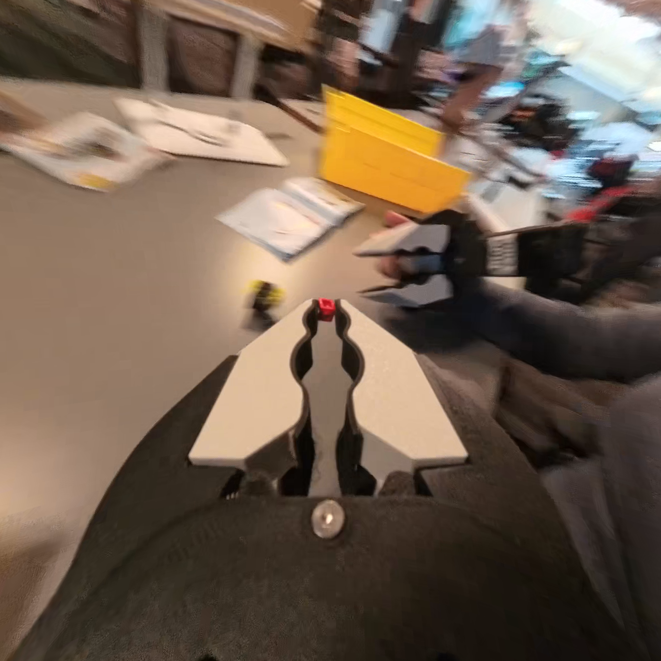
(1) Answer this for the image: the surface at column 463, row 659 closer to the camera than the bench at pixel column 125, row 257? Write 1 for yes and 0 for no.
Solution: 1
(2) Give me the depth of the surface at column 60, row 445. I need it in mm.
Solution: Approx. 169 mm.
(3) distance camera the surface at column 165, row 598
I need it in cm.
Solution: Approx. 4.1 cm.
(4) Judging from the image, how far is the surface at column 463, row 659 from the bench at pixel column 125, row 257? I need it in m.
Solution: Approx. 0.337 m.
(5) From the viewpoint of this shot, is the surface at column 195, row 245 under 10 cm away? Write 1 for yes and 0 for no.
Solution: 0
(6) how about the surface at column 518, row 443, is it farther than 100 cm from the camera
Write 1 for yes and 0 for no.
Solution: 0
